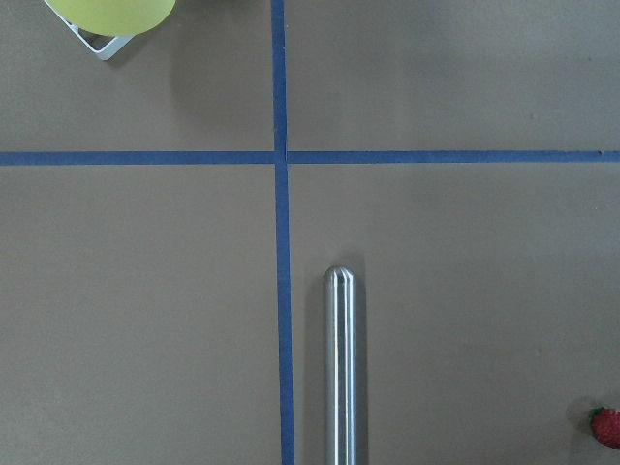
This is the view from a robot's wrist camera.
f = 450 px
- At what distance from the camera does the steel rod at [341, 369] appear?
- It's 34.4 cm away.
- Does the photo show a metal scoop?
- no
